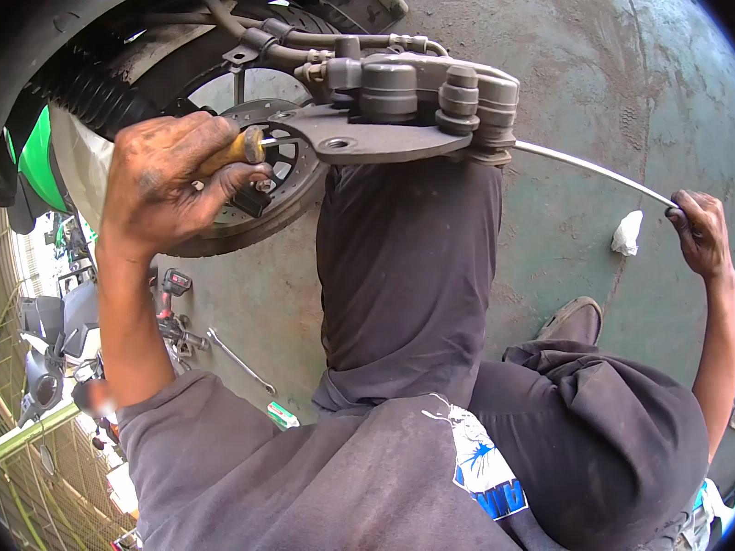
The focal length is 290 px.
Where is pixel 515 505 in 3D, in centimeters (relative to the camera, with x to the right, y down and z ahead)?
(10.9, 16.7, 13.4)

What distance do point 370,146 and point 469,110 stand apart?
5.2cm

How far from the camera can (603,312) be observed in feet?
1.250

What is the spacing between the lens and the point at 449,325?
248mm

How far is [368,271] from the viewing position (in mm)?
240

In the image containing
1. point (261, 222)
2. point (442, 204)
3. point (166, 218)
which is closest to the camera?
point (166, 218)

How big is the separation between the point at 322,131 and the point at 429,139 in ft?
0.168

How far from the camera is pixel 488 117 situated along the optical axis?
121mm

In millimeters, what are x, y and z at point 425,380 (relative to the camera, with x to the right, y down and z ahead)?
(63, 114, 290)

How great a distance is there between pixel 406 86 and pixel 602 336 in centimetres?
54.0

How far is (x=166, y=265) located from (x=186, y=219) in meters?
1.269

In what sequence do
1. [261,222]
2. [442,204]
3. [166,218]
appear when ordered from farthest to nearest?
[261,222] → [442,204] → [166,218]

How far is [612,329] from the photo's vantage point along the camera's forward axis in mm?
376

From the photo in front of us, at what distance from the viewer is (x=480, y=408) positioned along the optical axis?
0.866ft

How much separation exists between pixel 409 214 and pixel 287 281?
57.0 cm

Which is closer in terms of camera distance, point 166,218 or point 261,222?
point 166,218

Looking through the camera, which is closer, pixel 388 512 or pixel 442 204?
pixel 388 512

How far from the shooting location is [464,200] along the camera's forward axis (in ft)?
0.660

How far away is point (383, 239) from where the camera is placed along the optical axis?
0.732ft

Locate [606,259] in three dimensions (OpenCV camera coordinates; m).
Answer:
(0.415, -0.032, 0.364)

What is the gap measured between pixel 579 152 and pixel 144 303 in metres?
0.603

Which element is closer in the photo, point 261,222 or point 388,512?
point 388,512

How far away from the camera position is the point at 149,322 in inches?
7.65
